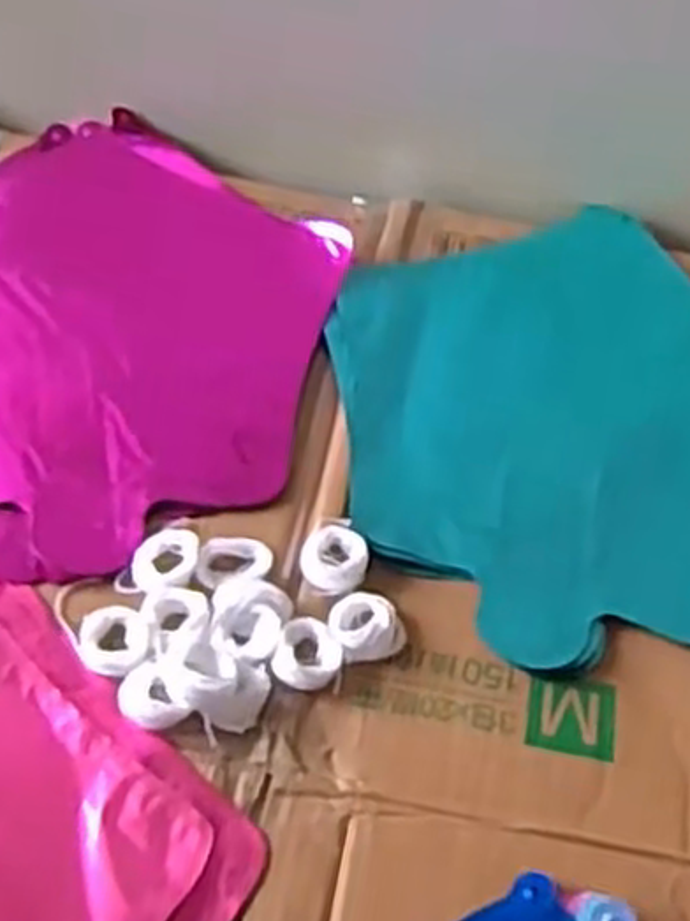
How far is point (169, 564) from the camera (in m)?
0.49
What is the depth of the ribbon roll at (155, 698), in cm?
45.9
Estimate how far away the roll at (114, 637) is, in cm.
47.2
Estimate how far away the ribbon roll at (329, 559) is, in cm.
49.9
